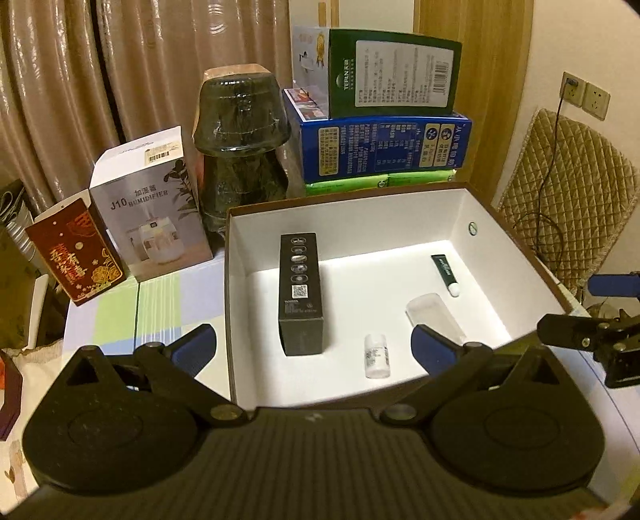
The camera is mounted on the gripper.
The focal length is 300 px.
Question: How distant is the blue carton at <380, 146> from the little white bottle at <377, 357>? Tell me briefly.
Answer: About 28.7 centimeters apart.

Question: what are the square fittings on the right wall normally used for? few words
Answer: plugging in electrical devices

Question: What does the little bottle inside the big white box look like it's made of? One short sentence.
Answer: It looks like it's made of plastic.

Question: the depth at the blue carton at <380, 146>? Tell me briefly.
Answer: 40.6 centimeters from the camera.

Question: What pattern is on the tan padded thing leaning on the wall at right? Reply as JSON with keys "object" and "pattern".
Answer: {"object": "tan padded panel", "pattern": "quilted diamonds"}

